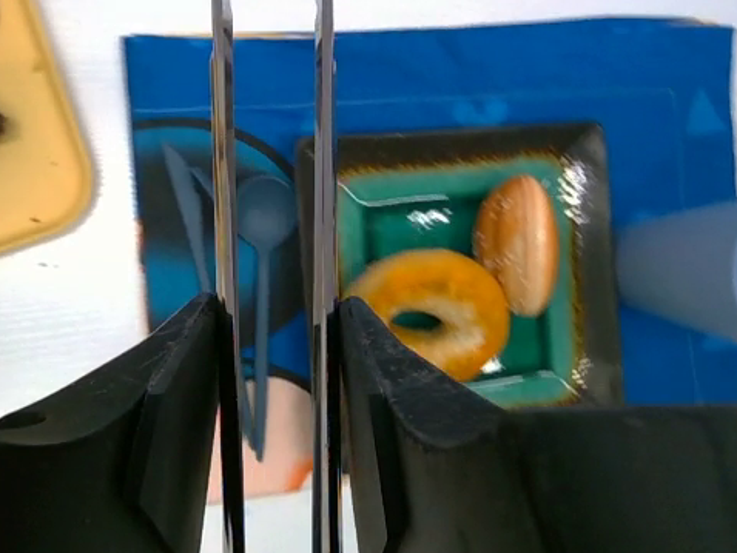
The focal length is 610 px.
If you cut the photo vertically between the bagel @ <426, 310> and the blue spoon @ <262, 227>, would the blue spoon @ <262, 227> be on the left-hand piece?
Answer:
yes
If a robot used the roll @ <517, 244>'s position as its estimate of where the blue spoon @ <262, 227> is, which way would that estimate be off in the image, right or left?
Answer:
right
